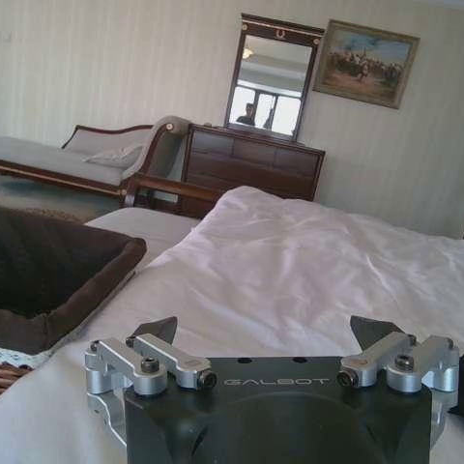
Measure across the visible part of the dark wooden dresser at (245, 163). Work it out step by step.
Physical size ≈ 112.8 cm
Endpoints: (186, 152), (318, 177)
Size in the image = √((318 − 186)² + (177 − 152)²) = 134 px
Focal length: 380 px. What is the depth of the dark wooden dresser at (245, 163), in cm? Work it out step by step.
Depth = focal length × physical size / size in the image = 380 × 112.8 / 134 = 319.9 cm
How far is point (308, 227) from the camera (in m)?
1.197
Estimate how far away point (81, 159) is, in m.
3.111
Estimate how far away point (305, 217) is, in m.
1.366
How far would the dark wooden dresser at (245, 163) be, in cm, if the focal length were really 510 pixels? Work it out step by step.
Depth = focal length × physical size / size in the image = 510 × 112.8 / 134 = 429.3 cm
